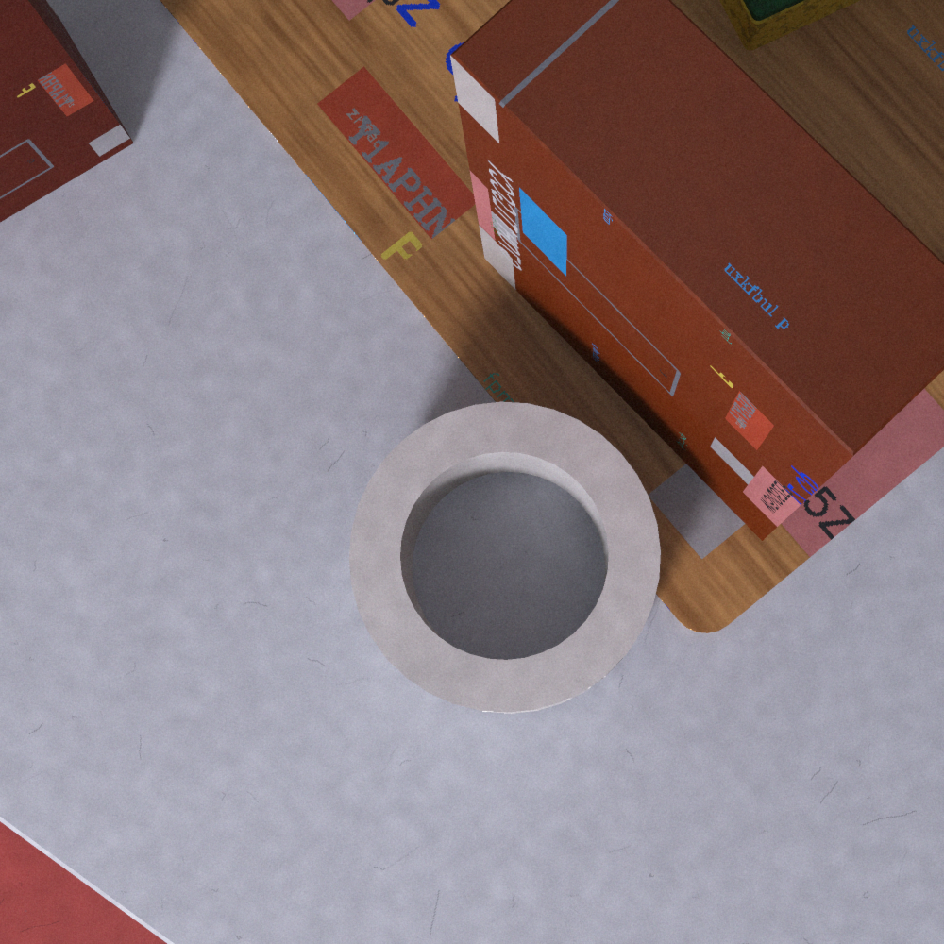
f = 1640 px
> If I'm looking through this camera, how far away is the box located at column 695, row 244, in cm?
45 cm
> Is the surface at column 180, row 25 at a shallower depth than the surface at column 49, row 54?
no
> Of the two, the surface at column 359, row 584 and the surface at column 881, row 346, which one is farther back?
the surface at column 359, row 584
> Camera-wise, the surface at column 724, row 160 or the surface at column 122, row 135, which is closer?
the surface at column 724, row 160
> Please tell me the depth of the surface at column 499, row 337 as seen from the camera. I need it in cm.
66 cm
